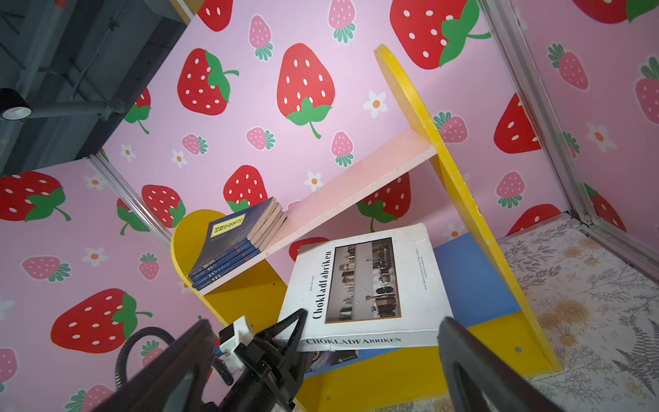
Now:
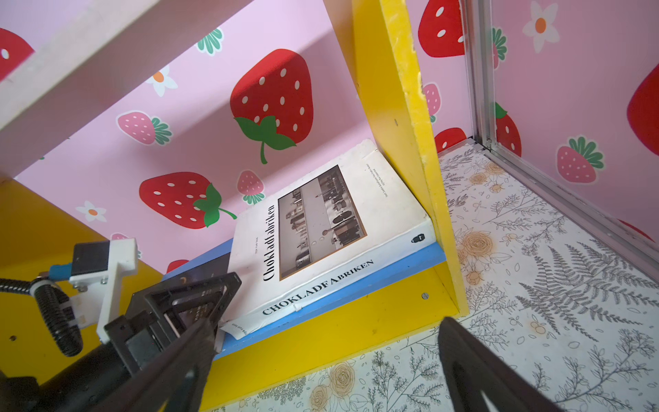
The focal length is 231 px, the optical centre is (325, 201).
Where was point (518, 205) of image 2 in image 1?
[616, 279]
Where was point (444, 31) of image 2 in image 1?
[517, 136]
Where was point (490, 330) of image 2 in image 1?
[585, 386]
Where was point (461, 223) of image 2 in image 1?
[554, 291]
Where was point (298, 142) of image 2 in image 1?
[399, 217]
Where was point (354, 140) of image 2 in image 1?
[445, 216]
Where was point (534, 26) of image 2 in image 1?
[594, 136]
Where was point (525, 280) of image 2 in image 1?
[623, 347]
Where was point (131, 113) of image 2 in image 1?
[296, 201]
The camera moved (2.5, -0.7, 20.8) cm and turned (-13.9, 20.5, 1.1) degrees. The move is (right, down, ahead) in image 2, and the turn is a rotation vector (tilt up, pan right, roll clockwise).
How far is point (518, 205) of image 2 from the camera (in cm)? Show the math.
In image 1: (616, 279)
Lens distortion: small
Corrected for the turn = (616, 279) rotated by (13.9, -20.5, -1.1) degrees = (459, 204)
Disparity in x = 459 - 518 = -59 px
Pixels from centre = 459 - 325 = 134 px
Depth = (focal length · move right - pixels from centre · move ahead) / disparity = (231 · 2.5 - 134 · 20.8) / (-59) = (577.5 - 2787.2) / (-59) = -2209.7 / (-59) = 37.5 cm
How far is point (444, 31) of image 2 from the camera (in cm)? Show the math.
In image 1: (517, 136)
Lens distortion: small, but non-square pixels can throw off triangulation
Estimated depth ≈ 43.0 cm
